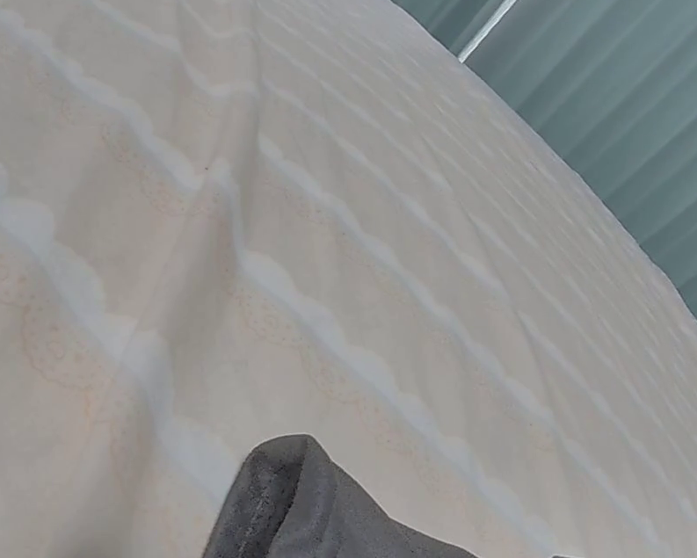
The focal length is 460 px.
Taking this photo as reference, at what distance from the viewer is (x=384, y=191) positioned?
295mm

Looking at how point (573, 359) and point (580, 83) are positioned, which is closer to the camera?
point (573, 359)

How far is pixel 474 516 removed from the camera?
0.162 m

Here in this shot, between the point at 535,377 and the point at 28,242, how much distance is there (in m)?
0.265

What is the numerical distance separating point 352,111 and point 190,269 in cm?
25.3

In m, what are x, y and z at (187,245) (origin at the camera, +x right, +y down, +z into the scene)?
(-0.056, -0.012, 0.155)

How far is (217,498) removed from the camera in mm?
111

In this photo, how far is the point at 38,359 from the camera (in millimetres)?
105

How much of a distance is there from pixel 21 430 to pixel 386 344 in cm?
14.3

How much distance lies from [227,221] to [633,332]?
19.92 inches

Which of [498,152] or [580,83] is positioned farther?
[580,83]

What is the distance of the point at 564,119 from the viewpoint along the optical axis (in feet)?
4.389

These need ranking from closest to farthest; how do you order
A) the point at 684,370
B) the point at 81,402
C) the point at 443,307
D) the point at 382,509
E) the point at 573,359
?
the point at 81,402, the point at 382,509, the point at 443,307, the point at 573,359, the point at 684,370

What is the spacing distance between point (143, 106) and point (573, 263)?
0.460m

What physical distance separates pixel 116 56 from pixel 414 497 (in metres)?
0.260

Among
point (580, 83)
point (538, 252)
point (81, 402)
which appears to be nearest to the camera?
point (81, 402)

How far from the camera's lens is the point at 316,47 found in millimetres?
427

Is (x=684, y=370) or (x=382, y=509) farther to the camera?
(x=684, y=370)

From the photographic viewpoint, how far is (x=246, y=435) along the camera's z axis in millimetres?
130

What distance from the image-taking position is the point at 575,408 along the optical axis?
273 mm

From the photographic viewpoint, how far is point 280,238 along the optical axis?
201mm

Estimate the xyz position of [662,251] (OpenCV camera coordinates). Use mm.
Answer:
(1057, -120, 1376)

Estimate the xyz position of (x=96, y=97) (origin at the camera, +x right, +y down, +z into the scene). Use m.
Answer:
(-0.115, -0.087, 0.190)
